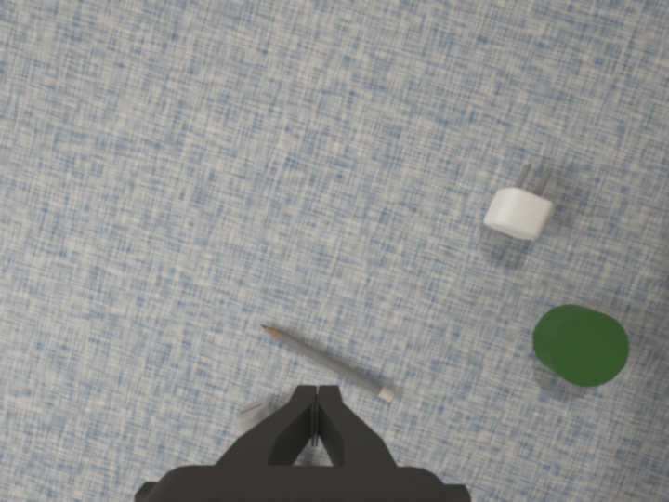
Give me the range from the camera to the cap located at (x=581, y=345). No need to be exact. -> ~0.20m.
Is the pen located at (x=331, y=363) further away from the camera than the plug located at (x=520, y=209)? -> Yes.
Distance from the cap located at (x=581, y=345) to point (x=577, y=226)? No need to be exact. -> ~0.07m.
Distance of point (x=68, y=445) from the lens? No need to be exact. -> ~0.24m.
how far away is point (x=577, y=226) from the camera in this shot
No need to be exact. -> ~0.22m.
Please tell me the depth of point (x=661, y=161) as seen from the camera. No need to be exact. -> ~0.21m.
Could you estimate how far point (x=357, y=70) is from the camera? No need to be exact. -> ~0.21m.
